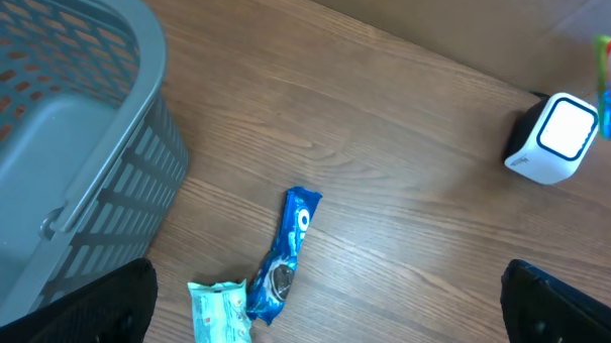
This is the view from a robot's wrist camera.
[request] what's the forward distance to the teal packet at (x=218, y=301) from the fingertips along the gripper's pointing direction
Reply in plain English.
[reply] The remaining forward travel before the fingers are even with the teal packet at (x=218, y=301) is 22.2 cm.
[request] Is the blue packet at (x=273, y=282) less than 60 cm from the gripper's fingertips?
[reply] yes
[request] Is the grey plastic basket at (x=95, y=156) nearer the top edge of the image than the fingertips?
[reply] Yes.
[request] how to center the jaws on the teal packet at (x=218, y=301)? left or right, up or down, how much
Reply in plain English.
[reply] The in-plane displacement between the gripper axis and the teal packet at (x=218, y=301) amounts to 13.5 cm left and 26.6 cm down.
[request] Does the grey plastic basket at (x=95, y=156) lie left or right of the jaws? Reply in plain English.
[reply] The grey plastic basket lies to the gripper's left.
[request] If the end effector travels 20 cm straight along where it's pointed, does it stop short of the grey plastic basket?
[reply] no
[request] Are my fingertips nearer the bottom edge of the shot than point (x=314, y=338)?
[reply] No.
